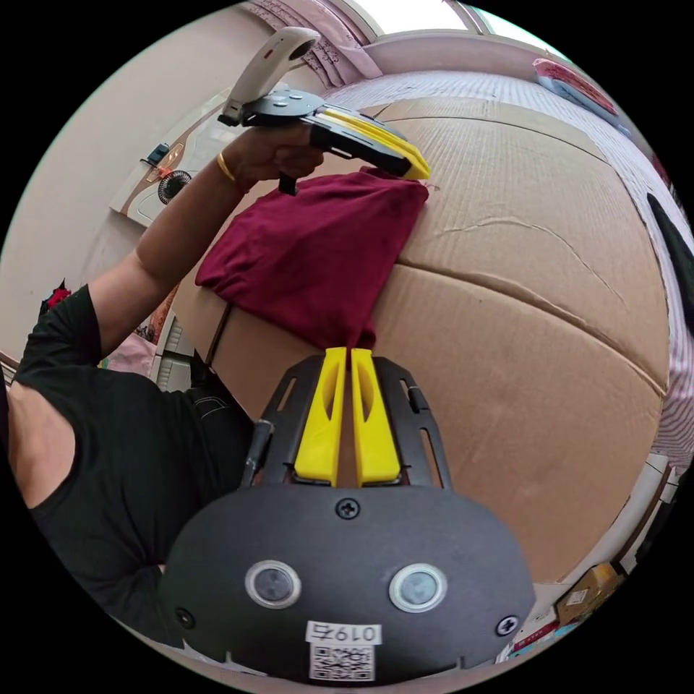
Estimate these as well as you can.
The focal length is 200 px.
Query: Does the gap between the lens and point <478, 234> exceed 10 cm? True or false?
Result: true
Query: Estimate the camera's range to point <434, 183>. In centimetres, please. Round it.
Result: 24 cm
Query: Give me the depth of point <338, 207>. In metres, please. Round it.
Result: 0.29 m
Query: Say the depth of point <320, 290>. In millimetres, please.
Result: 264 mm
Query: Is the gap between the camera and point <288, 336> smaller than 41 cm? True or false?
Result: true
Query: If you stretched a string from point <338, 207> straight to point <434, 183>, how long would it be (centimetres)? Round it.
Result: 16 cm
